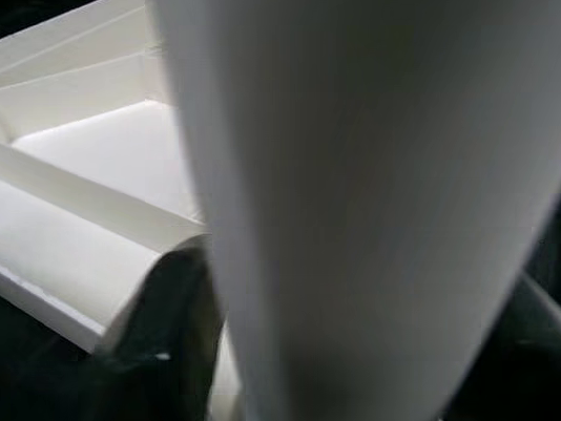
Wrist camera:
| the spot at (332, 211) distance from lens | 56 mm |
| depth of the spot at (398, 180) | 53 mm |
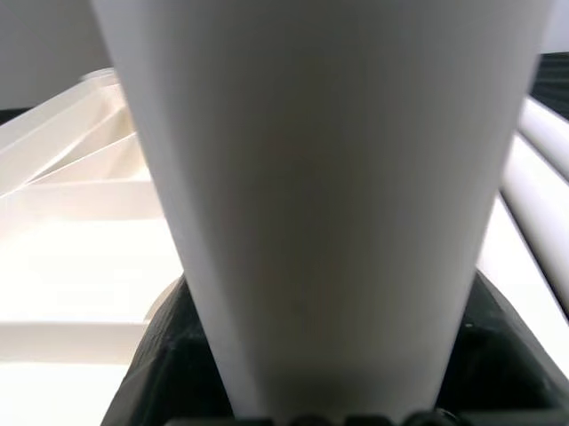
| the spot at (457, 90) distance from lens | 44 mm |
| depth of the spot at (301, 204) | 48 mm |
